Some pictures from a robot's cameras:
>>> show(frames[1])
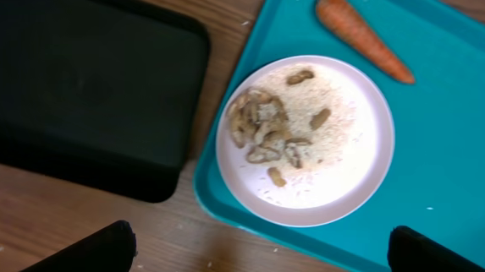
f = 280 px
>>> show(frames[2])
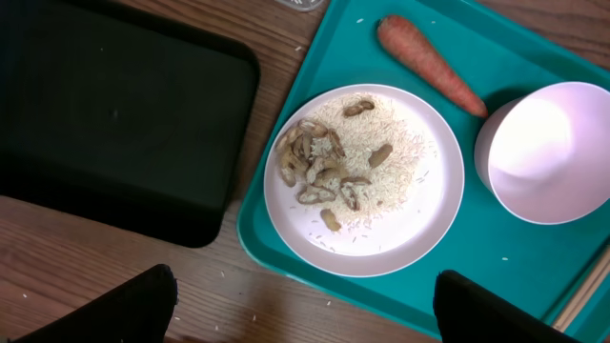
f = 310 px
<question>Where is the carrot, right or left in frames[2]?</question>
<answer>right</answer>
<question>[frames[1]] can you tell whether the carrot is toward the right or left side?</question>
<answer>right</answer>
